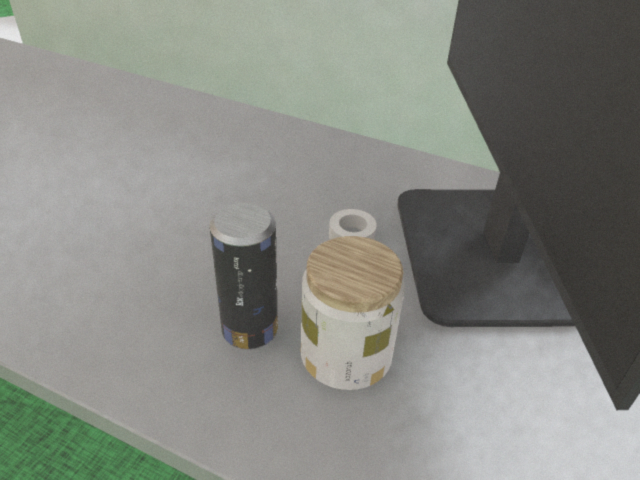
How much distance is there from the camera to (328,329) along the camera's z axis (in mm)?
451

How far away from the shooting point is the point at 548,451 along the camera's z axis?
0.46m

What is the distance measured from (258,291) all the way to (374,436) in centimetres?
15.1

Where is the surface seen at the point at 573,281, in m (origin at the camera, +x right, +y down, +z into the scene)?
(0.189, 0.031, 0.429)

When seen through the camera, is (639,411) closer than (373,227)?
Yes

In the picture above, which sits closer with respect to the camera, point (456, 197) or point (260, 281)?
point (260, 281)

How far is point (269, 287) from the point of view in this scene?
0.49 meters

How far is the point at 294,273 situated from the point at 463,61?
0.34 m

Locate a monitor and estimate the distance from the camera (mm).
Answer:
(557, 174), 455 mm

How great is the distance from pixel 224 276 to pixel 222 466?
147 mm

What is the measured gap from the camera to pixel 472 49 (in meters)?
0.67

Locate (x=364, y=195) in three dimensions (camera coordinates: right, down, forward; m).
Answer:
(0.056, -0.056, 0.721)

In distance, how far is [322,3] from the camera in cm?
107.0

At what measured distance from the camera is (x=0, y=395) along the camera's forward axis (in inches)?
55.17

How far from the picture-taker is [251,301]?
48.6 centimetres

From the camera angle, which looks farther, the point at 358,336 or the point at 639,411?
the point at 639,411

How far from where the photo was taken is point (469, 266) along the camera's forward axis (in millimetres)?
613

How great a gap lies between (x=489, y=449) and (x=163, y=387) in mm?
276

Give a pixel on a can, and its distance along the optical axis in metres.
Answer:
(246,274), 0.464 metres
